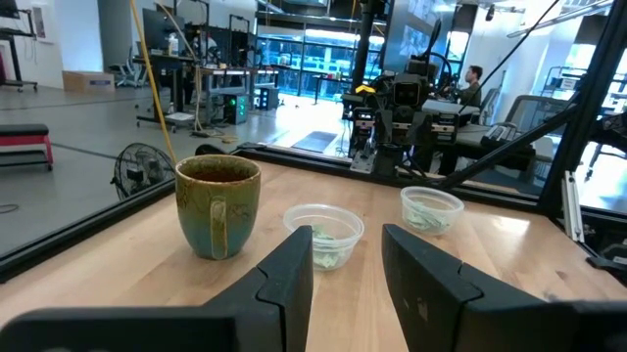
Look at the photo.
the point at (417, 330) observed depth: 0.08 m
true distance the point at (2, 169) to the point at (241, 29): 3.37 m
the point at (35, 183) / the point at (292, 32) distance: 3.73 m
the point at (35, 183) z distance from camera: 2.25 m
depth reading for the point at (2, 169): 2.39 m
Euclidean distance the point at (494, 259) to the point at (417, 330): 0.48 m
